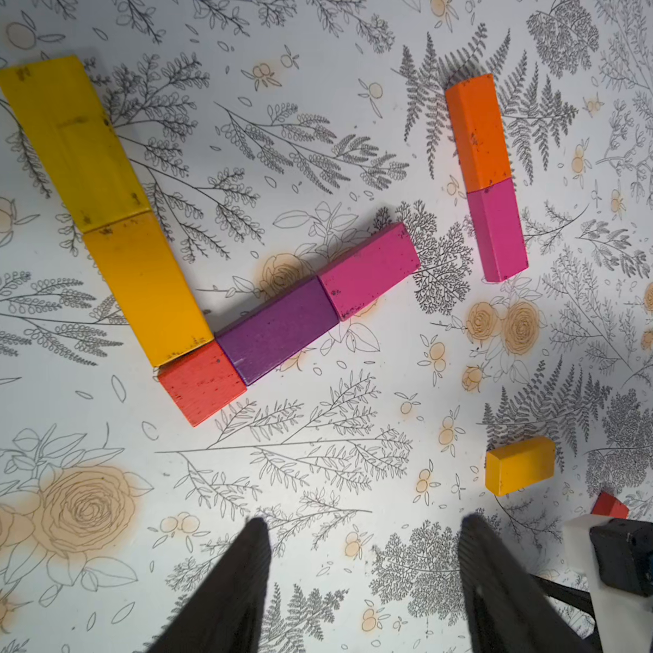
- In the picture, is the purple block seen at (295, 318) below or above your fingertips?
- The purple block seen at (295, 318) appears above the fingertips in the picture.
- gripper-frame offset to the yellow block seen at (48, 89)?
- It's 12.1 centimetres to the left, 10.0 centimetres up and 10.3 centimetres forward in the gripper's frame.
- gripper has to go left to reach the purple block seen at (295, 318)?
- yes
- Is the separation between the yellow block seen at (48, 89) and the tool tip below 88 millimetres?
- no
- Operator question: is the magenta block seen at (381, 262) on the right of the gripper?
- yes
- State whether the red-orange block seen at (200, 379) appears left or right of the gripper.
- It's left for the red-orange block seen at (200, 379).
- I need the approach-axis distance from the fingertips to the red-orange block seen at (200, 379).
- About 8.5 centimetres along the axis.
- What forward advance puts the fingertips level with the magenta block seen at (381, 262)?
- I'd say 14.2 centimetres.
